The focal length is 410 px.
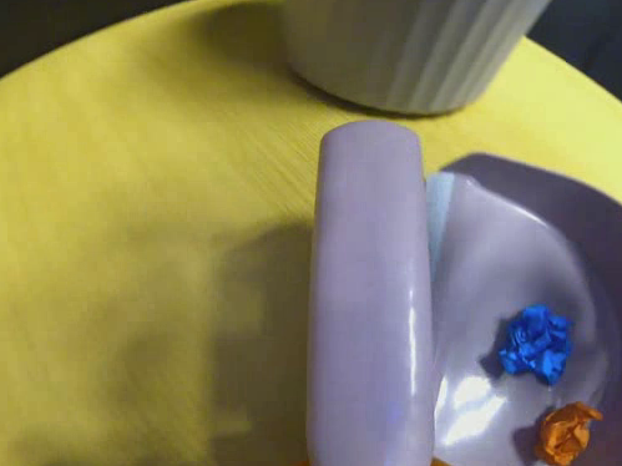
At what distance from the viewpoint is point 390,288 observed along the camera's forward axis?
0.115 metres

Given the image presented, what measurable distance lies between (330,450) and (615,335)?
206 mm

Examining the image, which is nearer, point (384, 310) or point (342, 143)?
point (384, 310)

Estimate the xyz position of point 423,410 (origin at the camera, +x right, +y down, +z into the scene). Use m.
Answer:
(0.030, 0.056, 0.098)

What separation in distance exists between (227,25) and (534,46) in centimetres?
36.4

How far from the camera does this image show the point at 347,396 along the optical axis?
0.327 ft

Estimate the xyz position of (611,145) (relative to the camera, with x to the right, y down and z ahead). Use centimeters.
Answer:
(28.7, -11.0, 30.2)

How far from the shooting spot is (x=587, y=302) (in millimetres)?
198

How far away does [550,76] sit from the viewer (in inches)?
14.23

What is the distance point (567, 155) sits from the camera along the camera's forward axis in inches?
11.70

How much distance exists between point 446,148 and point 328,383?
253mm

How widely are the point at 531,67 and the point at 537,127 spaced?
0.125 meters

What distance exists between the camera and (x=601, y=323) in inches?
7.56

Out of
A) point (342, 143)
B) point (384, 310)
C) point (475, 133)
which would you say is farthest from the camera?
point (475, 133)

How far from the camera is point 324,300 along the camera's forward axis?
11.6cm

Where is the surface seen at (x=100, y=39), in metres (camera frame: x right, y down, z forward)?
(-0.238, -0.247, 0.347)

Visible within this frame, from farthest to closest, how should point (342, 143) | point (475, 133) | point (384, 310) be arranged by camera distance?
point (475, 133) → point (342, 143) → point (384, 310)

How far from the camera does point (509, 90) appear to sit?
13.66 inches

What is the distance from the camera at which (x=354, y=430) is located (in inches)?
3.72

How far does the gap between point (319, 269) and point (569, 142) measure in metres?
0.316
